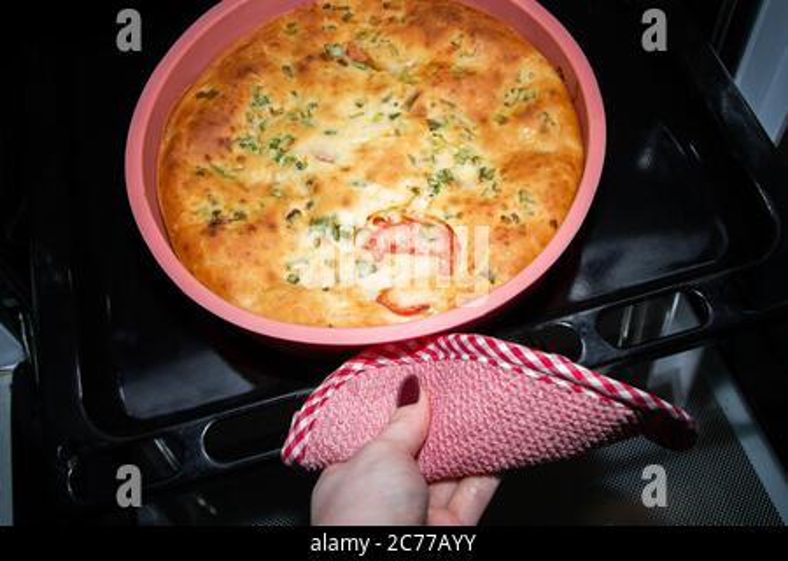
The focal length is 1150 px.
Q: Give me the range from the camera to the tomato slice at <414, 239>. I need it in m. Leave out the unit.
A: 0.624
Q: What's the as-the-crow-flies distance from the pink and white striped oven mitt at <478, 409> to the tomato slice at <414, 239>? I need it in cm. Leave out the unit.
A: 10.5
